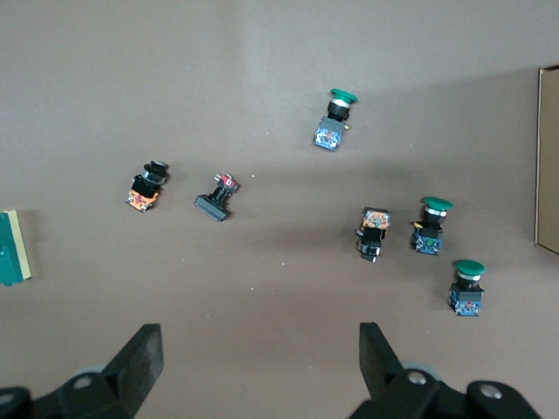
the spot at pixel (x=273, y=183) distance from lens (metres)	0.506
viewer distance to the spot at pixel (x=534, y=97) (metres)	0.444
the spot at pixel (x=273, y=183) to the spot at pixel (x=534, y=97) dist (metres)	0.369
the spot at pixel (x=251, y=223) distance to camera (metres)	0.524
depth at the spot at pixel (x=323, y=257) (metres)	0.525
